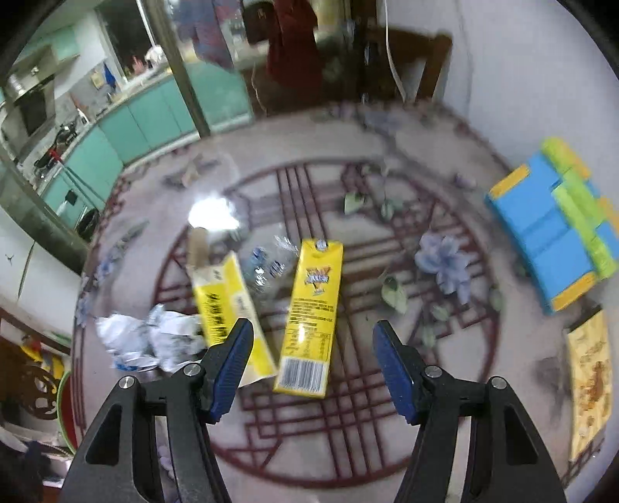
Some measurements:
The scene depth at the surface at 185,379 is three inches.
Judging by eye, the surface at 257,241 is twelve inches from the camera.
From where the picture was taken, the surface at 111,341 is about seven inches away.
Looking through the camera, the surface at 272,142 is about sixteen inches away.
A string stretched from the surface at 272,142 to the surface at 111,341 would measure sixteen inches.
Out of the surface at 337,150 and the surface at 243,106, closest to the camera is the surface at 337,150.
The distance from the camera to the surface at 457,339 is eight inches.
